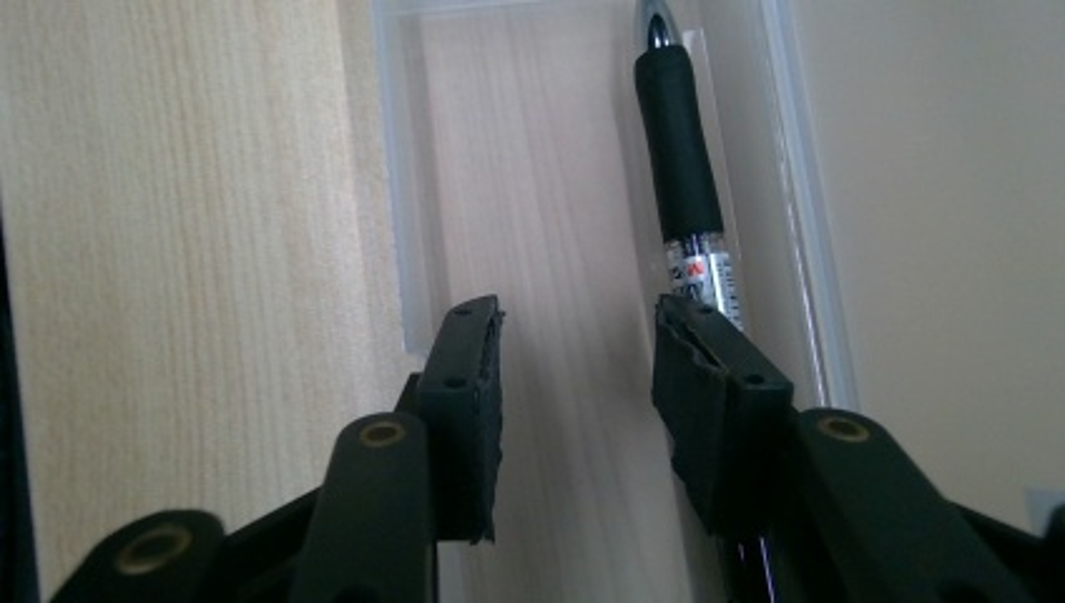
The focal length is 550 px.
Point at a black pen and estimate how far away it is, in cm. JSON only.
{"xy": [686, 192], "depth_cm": 9.5}
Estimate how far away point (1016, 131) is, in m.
0.121
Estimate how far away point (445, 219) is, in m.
0.115
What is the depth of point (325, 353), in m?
0.112
